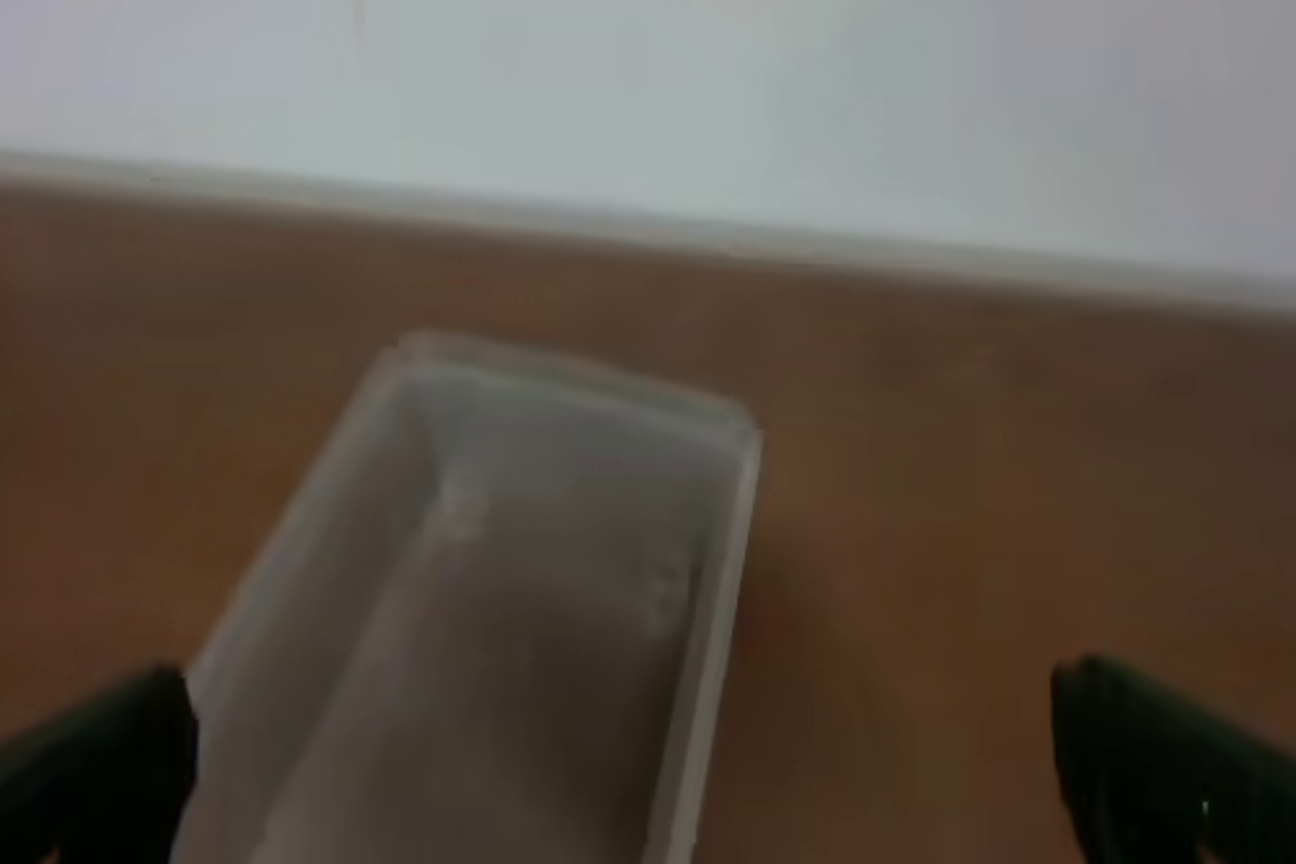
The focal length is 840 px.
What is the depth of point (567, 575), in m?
0.45
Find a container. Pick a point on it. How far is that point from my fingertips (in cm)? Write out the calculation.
Where the fingertips would meet: at (644, 698), depth ≈ 9.5 cm
Container: at (453, 681), depth ≈ 40.5 cm
Ahead = object depth − fingertip depth = 40.5 − 9.5 = 31.0 cm
Right of the fingertips ≈ -9.5 cm
Down from the fingertips ≈ 10.2 cm
Straight-line distance = √(ahead² + right² + down²) = √(31.0² + (-9.5)² + 10.2²) = 34.0 cm
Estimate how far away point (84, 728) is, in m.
0.08
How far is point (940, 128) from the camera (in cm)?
54.0
